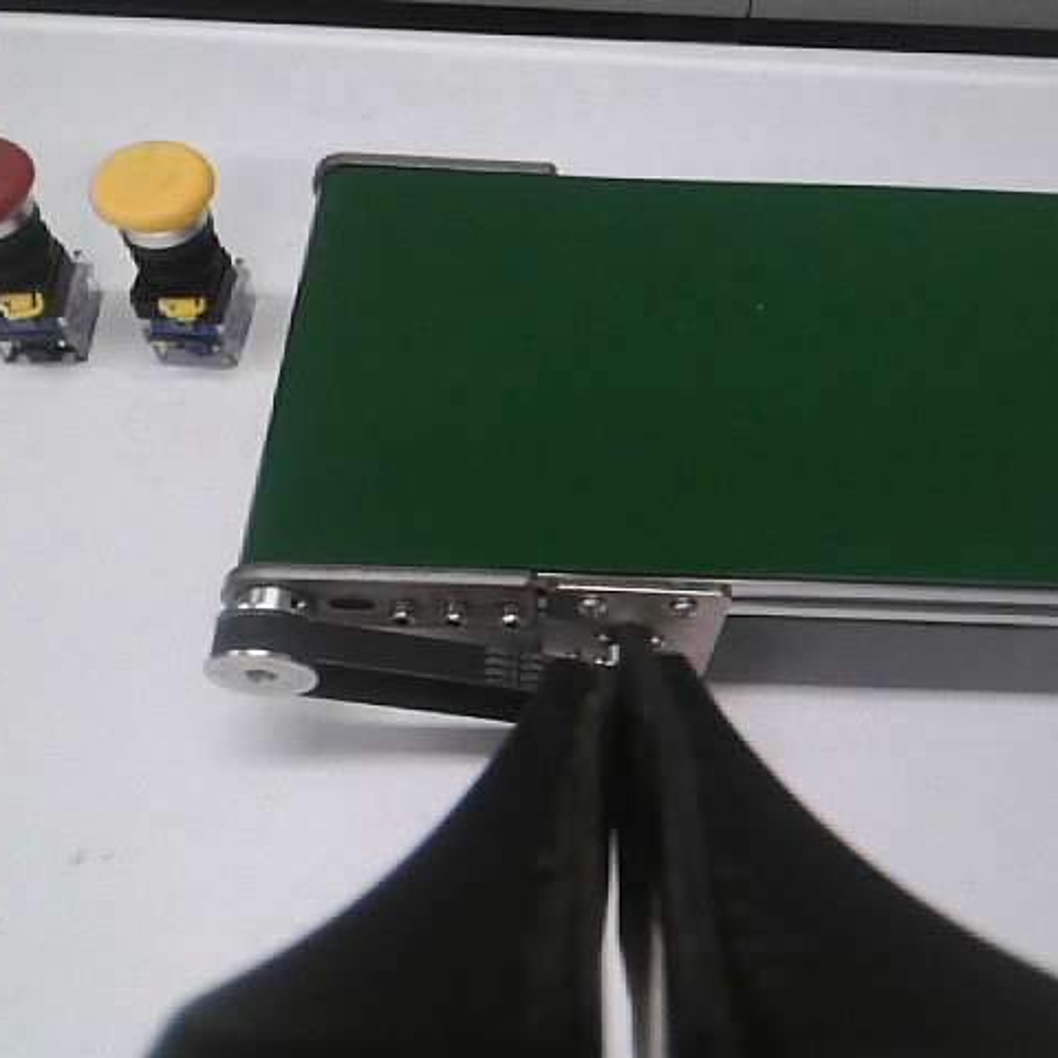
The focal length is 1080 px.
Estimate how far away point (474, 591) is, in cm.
28.3
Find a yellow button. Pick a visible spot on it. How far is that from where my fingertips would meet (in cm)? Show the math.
Where the fingertips would meet: pixel (606, 793), depth ≈ 11.6 cm
Yellow button: pixel (155, 186), depth ≈ 34.6 cm
Forward = object depth − fingertip depth = 34.6 − 11.6 = 23.0 cm
Right of the fingertips ≈ -14.3 cm
Down from the fingertips ≈ -12.7 cm
Straight-line distance = √(forward² + right² + down²) = √(23.0² + (-14.3)² + (-12.7)²) = 29.9 cm
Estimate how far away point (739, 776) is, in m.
0.085
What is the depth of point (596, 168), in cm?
46.9
